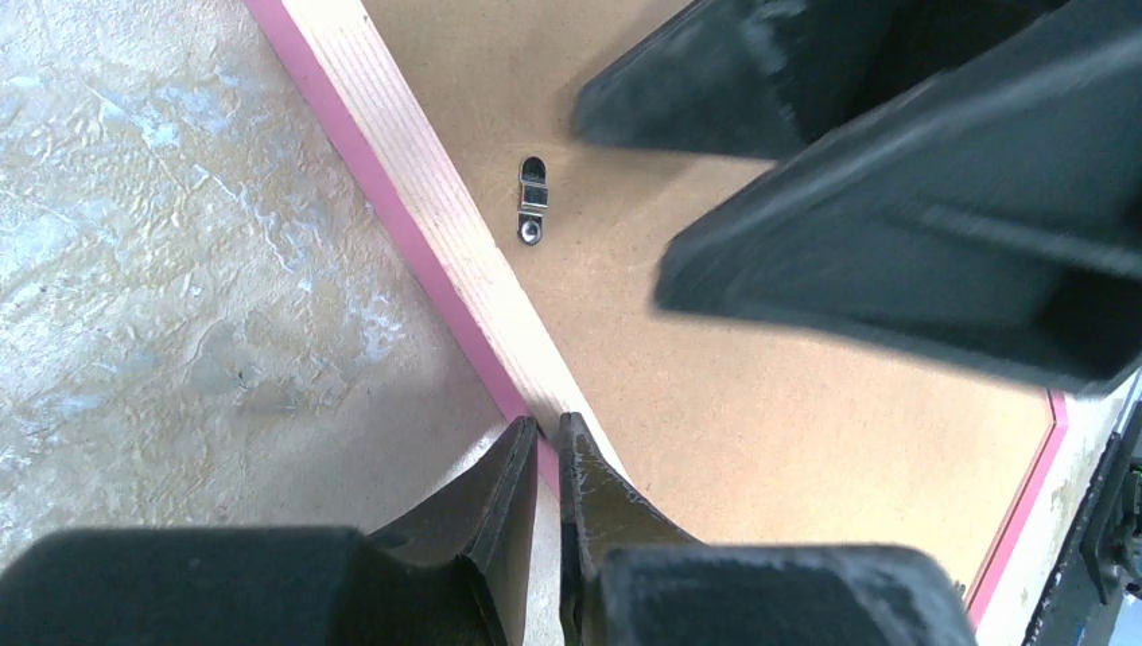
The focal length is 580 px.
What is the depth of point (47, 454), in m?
0.11
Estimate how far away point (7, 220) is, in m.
0.10
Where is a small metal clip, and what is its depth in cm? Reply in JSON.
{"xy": [533, 171], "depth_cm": 15.5}
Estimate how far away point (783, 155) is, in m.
0.16
